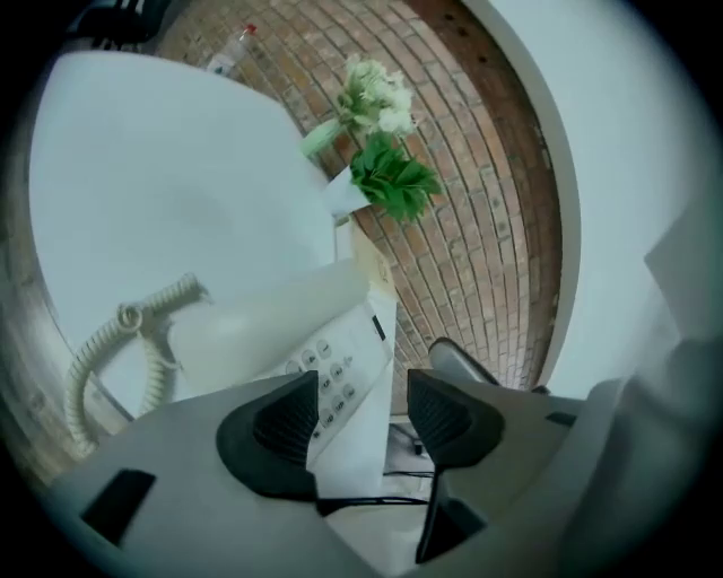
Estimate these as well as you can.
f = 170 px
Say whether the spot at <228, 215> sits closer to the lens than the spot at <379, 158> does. yes
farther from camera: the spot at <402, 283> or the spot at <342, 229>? spot at <402, 283>
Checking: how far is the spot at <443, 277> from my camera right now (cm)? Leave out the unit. 60.2
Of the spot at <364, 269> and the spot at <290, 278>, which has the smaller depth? spot at <290, 278>
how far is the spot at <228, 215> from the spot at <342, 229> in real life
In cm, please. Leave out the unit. 24.6
